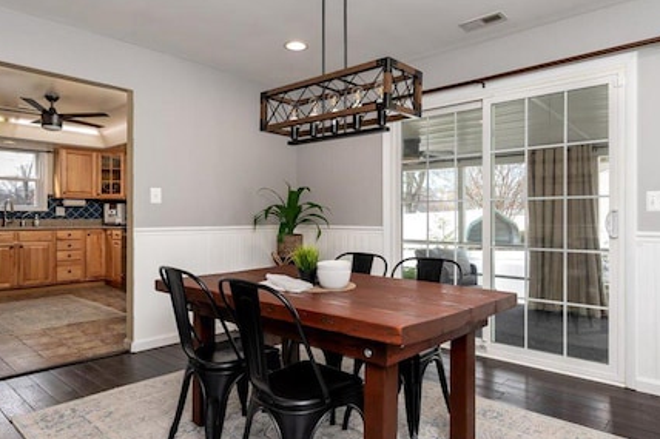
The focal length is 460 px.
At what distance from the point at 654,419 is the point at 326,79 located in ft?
8.63

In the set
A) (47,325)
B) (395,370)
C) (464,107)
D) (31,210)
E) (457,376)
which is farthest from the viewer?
(31,210)

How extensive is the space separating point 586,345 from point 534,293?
0.49 m

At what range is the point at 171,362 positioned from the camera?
11.8 ft

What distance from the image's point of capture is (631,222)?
306 cm

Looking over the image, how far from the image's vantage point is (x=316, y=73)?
15.4 ft

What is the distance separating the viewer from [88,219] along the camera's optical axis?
303 inches

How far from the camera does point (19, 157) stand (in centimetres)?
725

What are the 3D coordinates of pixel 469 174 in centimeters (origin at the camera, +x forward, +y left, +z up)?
(387, -119, 38)

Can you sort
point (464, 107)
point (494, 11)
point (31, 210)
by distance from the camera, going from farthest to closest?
1. point (31, 210)
2. point (464, 107)
3. point (494, 11)

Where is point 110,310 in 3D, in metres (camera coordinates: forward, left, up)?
(5.53, 2.65, -1.10)

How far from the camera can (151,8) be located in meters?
3.20

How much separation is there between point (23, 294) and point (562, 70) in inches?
283

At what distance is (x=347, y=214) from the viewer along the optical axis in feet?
15.6

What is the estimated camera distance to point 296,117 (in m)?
2.52

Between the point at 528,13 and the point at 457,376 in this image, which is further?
the point at 528,13

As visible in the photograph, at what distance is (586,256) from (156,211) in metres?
3.49

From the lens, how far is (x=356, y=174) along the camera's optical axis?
15.3 ft

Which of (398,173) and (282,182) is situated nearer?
(398,173)

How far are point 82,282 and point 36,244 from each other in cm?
92

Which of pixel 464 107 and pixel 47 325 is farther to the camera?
pixel 47 325

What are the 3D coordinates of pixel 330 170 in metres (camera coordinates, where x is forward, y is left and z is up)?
(4.94, -0.01, 0.54)

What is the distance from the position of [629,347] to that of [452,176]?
5.95 feet
